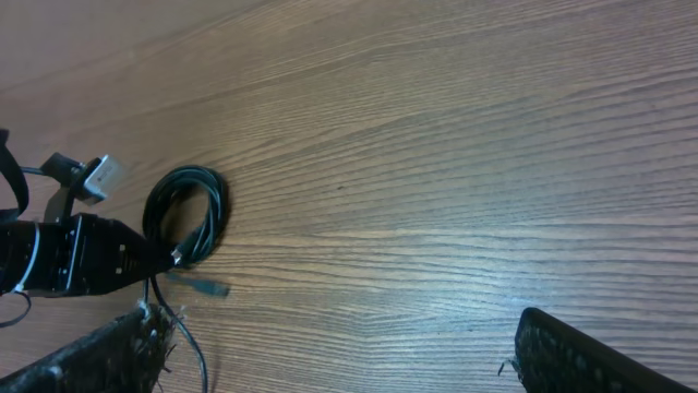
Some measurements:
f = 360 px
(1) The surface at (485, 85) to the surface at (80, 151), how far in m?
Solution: Around 0.618 m.
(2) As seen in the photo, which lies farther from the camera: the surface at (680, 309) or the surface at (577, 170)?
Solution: The surface at (577, 170).
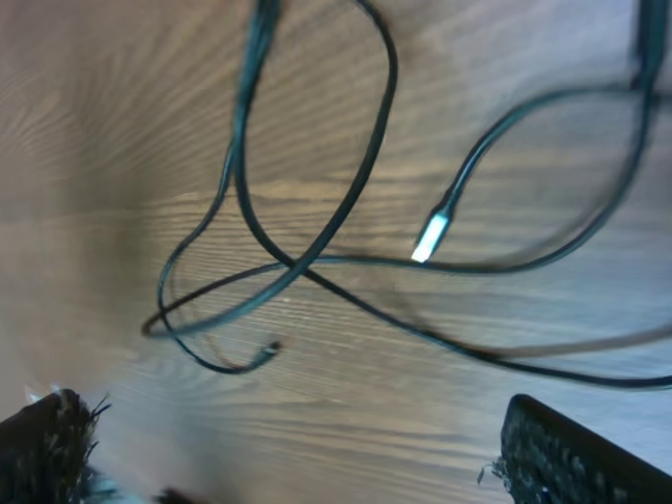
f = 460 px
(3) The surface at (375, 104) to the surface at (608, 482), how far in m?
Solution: Around 0.204 m.
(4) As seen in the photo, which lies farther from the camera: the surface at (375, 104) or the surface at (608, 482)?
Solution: The surface at (375, 104).
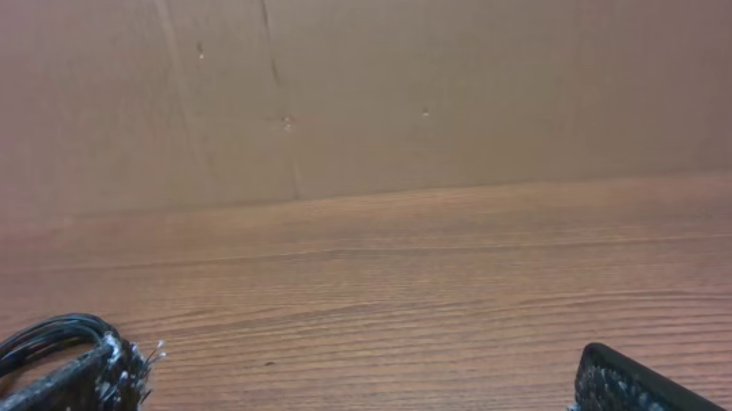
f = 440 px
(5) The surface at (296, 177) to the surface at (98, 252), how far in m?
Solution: Around 0.284 m.
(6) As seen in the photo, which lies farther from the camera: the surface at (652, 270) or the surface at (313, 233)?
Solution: The surface at (313, 233).
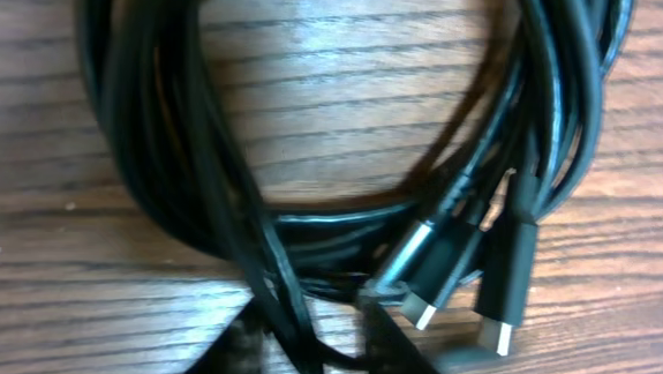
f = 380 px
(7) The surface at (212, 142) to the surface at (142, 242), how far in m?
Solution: Around 0.035 m.
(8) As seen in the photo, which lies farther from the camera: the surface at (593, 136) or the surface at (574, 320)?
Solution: The surface at (574, 320).
